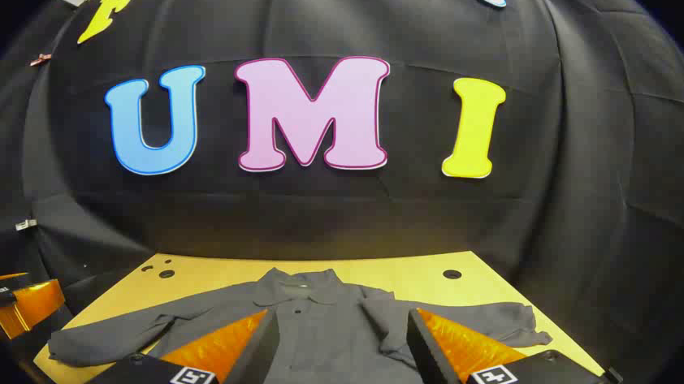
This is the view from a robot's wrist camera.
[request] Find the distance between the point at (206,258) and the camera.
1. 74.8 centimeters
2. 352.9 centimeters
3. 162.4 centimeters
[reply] 1
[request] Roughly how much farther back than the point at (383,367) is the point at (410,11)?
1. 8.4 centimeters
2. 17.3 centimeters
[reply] 2
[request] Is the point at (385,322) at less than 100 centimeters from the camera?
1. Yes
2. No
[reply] 1
